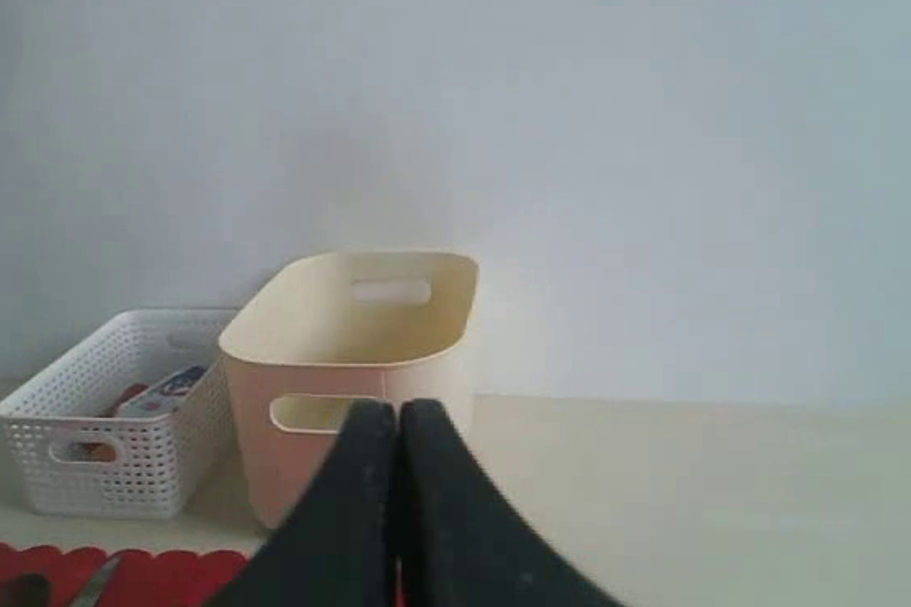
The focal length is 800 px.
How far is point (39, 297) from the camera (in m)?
0.842
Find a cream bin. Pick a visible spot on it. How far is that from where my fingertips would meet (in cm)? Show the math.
Where the fingertips would meet: at (396, 461), depth ≈ 12.0 cm
Cream bin: at (350, 366), depth ≈ 51.6 cm
Forward = object depth - fingertip depth = 51.6 - 12.0 = 39.6 cm
Right of the fingertips ≈ -2.4 cm
Down from the fingertips ≈ 5.0 cm
Total distance = sqrt(forward^2 + right^2 + down^2) = sqrt(39.6^2 + (-2.4)^2 + 5.0^2) = 40.0 cm
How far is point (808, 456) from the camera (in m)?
0.640
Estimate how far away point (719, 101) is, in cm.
64.4
